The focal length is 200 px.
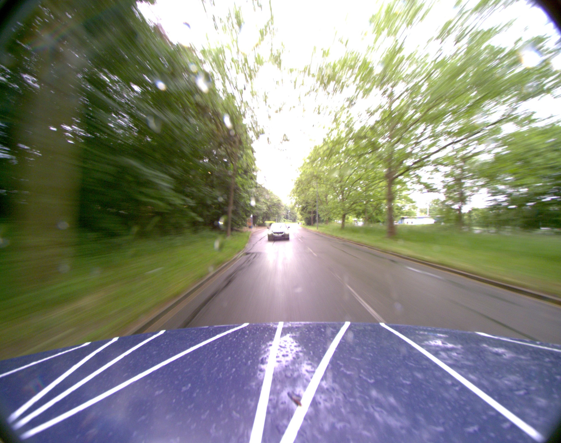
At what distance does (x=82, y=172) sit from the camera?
4.68m

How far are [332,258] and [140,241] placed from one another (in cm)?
877

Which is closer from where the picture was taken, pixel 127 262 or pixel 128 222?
pixel 127 262

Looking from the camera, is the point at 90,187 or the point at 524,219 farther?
the point at 524,219

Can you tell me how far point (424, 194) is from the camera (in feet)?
83.4

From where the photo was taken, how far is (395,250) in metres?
9.59

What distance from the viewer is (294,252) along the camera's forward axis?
10.6m

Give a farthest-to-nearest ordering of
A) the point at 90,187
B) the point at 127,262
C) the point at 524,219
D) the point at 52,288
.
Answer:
the point at 524,219 > the point at 127,262 > the point at 90,187 > the point at 52,288

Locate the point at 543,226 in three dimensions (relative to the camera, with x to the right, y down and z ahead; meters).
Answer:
(25.93, 0.29, 19.50)

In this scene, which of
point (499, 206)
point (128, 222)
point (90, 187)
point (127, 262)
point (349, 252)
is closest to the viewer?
point (90, 187)

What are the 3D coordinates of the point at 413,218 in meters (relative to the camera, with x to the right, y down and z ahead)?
(32.26, -1.37, 48.14)

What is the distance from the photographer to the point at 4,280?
339cm

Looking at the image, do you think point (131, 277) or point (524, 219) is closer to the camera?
point (131, 277)

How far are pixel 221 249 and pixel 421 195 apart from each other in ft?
80.6

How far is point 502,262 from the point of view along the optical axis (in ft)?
21.5

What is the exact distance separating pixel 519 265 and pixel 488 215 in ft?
101

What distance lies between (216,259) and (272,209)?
5021 cm

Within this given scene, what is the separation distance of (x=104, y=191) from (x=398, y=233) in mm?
15798

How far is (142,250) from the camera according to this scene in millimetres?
7203

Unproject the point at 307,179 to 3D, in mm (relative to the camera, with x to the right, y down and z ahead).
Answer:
(2944, -5124, 22810)

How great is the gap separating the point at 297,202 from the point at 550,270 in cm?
4027

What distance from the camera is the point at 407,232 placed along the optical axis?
13173mm

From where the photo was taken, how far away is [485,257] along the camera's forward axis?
733 cm
